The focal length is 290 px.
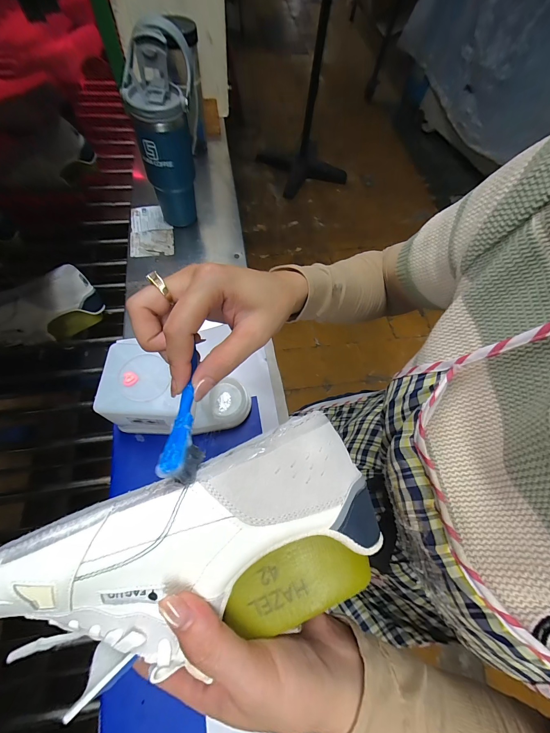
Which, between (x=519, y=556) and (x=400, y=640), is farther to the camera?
(x=400, y=640)

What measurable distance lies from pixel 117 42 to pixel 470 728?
115.1 cm

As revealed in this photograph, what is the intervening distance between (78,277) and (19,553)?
0.477 meters

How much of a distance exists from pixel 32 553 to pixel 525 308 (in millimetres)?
307

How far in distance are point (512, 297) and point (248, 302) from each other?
0.548 ft

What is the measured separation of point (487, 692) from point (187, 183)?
0.769 m

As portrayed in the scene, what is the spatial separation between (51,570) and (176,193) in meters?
0.613

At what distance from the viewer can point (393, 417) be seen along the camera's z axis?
246 mm

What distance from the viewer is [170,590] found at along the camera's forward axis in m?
0.152

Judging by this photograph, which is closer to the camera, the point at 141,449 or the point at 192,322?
the point at 192,322

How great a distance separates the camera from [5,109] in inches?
31.03

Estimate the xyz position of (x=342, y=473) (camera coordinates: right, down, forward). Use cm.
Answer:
(3.8, 6.2, 16.6)

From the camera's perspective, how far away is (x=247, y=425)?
1.468ft

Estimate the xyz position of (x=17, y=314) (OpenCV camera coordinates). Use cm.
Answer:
(-42.4, -8.5, 46.6)

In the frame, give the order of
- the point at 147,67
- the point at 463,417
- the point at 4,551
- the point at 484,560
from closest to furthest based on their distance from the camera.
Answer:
1. the point at 4,551
2. the point at 484,560
3. the point at 463,417
4. the point at 147,67

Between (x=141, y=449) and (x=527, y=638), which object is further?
(x=141, y=449)

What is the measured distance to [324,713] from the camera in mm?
149

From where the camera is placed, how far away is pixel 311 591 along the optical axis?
0.526ft

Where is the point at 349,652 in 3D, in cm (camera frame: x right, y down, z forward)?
(4.6, 17.8, 17.8)

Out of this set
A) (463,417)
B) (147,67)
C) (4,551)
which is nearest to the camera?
(4,551)

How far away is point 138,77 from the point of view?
444mm

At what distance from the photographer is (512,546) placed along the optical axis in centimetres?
16.6

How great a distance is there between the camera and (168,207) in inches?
23.39
